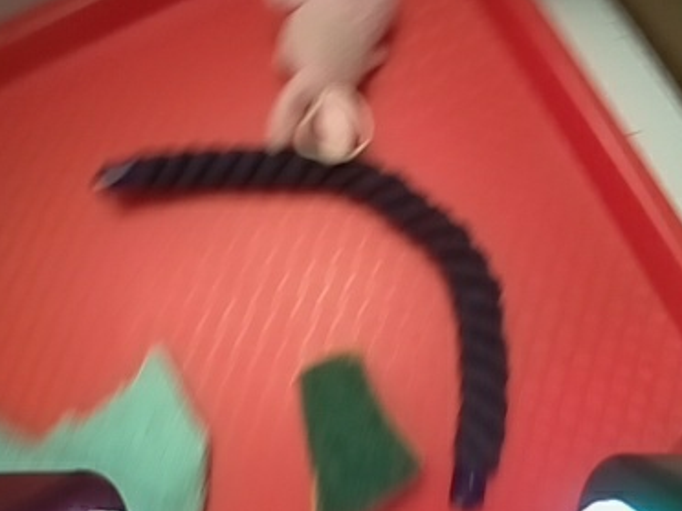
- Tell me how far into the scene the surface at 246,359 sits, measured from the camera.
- ~9 inches.
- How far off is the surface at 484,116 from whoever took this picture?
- ~10 inches.
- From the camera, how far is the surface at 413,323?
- ~9 inches.
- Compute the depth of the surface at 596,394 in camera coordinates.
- ~9 inches.
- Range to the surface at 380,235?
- ~10 inches.
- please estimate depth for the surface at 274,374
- ~9 inches.
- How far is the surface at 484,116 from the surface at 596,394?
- ~5 inches.
